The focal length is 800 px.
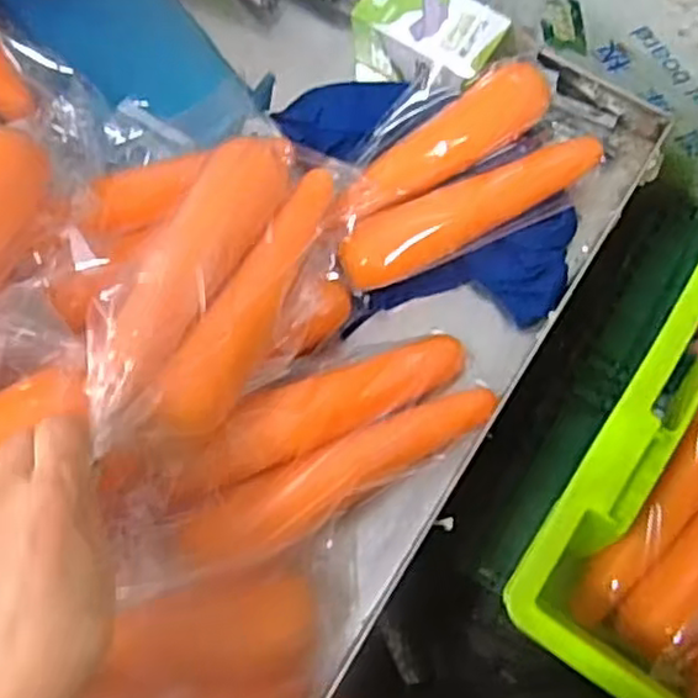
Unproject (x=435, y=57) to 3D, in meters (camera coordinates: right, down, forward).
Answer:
(0.061, -0.206, 0.547)

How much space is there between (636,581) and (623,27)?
0.422 meters

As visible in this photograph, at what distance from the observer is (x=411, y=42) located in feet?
1.800

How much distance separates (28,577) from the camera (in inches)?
13.14

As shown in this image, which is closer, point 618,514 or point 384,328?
point 618,514

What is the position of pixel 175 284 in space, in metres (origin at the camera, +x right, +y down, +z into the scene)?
(-0.094, -0.036, 0.438)

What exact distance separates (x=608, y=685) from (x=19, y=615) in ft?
1.102

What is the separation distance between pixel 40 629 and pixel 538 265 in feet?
1.262

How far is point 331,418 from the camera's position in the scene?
484 millimetres

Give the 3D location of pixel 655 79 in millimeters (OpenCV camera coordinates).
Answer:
(248, -218, 618)

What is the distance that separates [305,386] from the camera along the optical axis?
0.487m

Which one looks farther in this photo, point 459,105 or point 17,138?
point 459,105

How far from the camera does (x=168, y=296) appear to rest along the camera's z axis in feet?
1.426

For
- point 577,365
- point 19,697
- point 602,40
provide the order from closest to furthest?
point 19,697
point 602,40
point 577,365

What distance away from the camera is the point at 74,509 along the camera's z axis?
34.5 centimetres

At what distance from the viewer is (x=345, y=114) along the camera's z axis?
0.599 metres

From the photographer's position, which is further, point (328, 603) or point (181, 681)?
point (328, 603)

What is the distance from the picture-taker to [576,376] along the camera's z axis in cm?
69.8

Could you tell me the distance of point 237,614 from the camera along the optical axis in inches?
17.78

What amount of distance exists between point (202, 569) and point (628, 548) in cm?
33.5

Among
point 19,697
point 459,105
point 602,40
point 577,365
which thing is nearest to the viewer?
point 19,697

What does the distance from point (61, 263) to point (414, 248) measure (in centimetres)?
22.1
